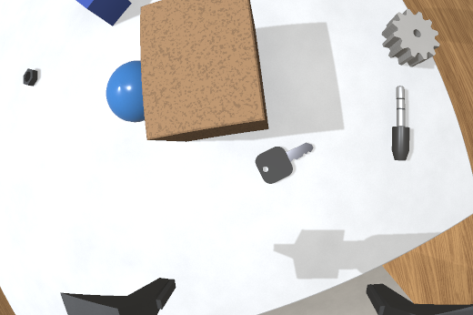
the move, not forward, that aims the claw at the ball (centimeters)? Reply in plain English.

Needs 8.8 cm left and 10.2 cm up to point at the ball.

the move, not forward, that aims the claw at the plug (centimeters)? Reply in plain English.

Needs 8.9 cm right and 7.9 cm up to point at the plug.

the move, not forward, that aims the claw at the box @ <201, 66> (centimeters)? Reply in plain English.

Needs 3.3 cm left and 10.7 cm up to point at the box @ <201, 66>.

